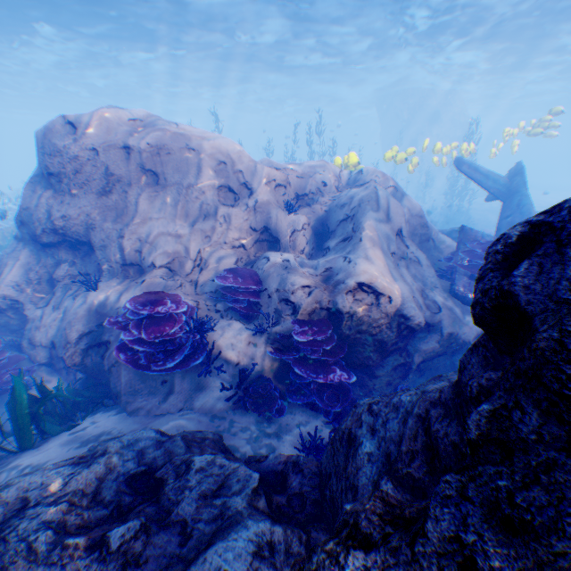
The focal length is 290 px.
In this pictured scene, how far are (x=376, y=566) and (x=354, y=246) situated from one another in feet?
18.5

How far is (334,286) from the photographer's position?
554 centimetres

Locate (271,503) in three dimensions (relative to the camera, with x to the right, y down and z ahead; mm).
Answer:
(-129, 2033, 2660)

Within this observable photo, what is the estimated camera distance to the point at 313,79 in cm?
3178

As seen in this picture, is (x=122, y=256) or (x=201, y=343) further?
(x=122, y=256)

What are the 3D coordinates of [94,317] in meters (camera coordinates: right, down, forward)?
(-4.14, 0.68, 6.17)

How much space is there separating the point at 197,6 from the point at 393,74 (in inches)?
862

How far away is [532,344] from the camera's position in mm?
1092

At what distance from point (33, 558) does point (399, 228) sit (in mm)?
7908

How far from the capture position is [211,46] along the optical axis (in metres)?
22.5

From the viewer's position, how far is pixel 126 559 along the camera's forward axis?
2.15 meters

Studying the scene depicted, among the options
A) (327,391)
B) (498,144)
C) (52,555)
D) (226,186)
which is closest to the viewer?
(52,555)

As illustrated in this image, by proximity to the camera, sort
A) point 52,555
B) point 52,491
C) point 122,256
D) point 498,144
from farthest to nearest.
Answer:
point 498,144 → point 122,256 → point 52,491 → point 52,555

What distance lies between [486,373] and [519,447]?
0.86m

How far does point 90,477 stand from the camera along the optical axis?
2.75 meters

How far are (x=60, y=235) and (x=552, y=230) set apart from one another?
9240 millimetres

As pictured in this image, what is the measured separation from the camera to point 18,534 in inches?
89.4

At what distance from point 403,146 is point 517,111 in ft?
105

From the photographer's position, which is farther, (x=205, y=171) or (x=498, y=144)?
(x=498, y=144)

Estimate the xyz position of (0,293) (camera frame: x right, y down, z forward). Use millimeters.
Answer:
(-7597, 226, 7609)

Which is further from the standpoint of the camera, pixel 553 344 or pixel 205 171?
pixel 205 171

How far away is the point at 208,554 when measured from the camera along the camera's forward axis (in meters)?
2.09

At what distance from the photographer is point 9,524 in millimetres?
2387
